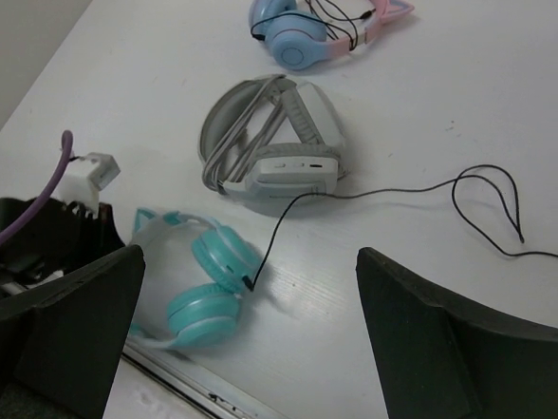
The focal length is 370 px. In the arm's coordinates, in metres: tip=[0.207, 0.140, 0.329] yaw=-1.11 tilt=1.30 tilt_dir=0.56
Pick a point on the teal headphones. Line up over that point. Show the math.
Teal headphones: at (202, 314)
Spot straight below the gripper: (343, 329)
Offset right in the picture ≈ -0.147 m
Offset up in the picture ≈ 0.014 m
Picture right, in the arm's axes = (cos(yaw), sin(yaw)) = (cos(-1.11), sin(-1.11)) = (0.445, -0.896)
Picture up, in the arm's axes = (-sin(yaw), cos(yaw)) = (0.896, 0.445)
Move = offset right × picture right + offset up × picture up = -0.147 × (0.445, -0.896) + 0.014 × (0.896, 0.445) = (-0.053, 0.138) m
Goal = tip + move = (0.207, 0.140) + (-0.053, 0.138) = (0.154, 0.278) m
Distance to move = √((-0.053)² + 0.138²) = 0.148 m
Lined up to begin with (within 0.02 m)? 0.148 ≥ 0.02, so no
